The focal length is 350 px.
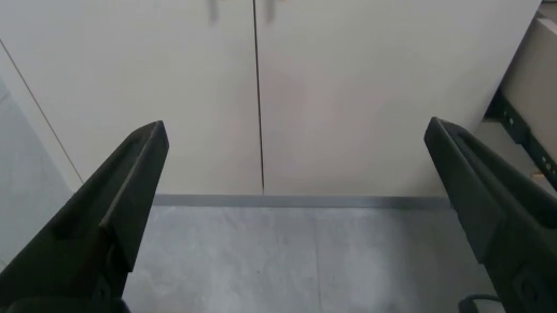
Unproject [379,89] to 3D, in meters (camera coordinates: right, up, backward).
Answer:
(0.178, 0.118, -0.614)

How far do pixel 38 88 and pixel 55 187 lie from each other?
24.5 centimetres

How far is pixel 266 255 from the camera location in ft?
2.793

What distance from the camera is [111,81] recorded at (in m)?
0.590

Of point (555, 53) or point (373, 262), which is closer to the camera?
point (555, 53)

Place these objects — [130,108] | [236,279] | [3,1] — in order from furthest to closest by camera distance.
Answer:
1. [236,279]
2. [130,108]
3. [3,1]

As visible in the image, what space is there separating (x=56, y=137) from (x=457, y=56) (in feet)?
2.473

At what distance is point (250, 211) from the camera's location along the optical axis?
0.951m

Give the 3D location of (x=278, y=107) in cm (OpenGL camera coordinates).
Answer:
(-0.1, 9.2, -64.0)

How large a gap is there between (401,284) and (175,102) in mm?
631

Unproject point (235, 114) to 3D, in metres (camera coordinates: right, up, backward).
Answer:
(-0.082, 0.079, -0.651)

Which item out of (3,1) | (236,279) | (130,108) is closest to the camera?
(3,1)

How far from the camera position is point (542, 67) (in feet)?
1.744

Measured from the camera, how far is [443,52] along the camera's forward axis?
1.834 feet

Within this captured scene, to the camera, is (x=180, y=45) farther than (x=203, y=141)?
No

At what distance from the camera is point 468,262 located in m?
0.833

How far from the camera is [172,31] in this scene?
0.528 meters

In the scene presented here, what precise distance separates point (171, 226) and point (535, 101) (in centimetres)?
82.1

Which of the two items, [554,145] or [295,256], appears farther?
[295,256]

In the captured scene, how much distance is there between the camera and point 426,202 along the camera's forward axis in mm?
943

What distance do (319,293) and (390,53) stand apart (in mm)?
532

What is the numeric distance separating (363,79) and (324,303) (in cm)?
48.9

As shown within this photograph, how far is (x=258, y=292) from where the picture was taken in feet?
2.574
